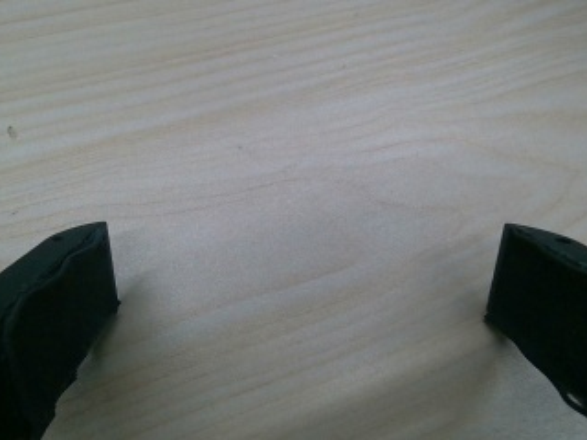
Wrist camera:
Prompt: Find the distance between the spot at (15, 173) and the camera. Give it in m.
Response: about 0.111 metres

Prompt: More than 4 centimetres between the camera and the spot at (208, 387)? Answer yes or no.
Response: yes

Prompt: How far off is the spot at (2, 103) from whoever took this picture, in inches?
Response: about 4.8 inches

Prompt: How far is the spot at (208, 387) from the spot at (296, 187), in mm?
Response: about 57 millimetres

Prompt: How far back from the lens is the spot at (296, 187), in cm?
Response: about 11.3 centimetres

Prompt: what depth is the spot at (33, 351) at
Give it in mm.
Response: about 58 millimetres

